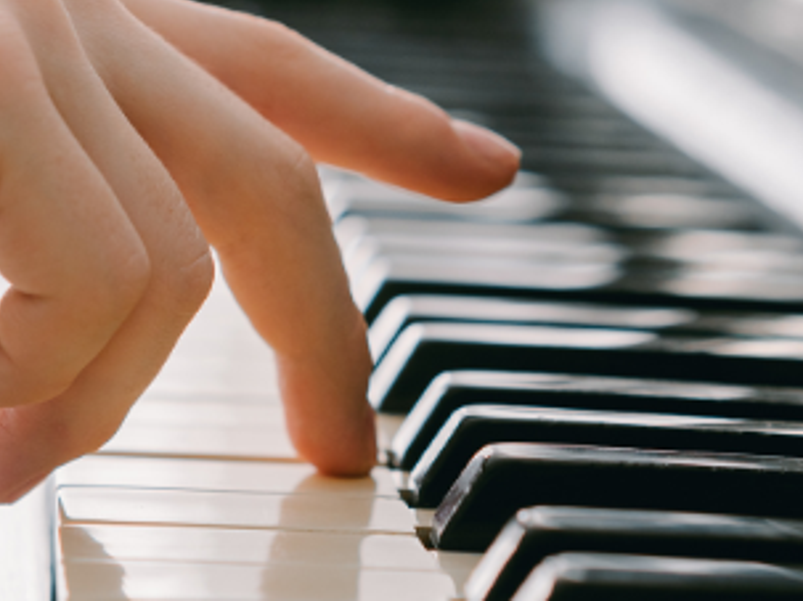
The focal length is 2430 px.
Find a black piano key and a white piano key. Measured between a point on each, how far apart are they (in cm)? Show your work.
Black piano key: pixel (767, 491), depth ≈ 32.4 cm
White piano key: pixel (247, 546), depth ≈ 32.7 cm
Offset in the image plane ≈ 7.0 cm
Depth offset = 32.7 - 32.4 = 0.3 cm
Total distance = √(offset in the image plane² + depth offset²) = √(7.0² + 0.3²) = 7.0 cm
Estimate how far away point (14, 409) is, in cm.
32.9
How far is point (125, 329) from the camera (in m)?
0.330
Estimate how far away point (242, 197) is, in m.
0.352
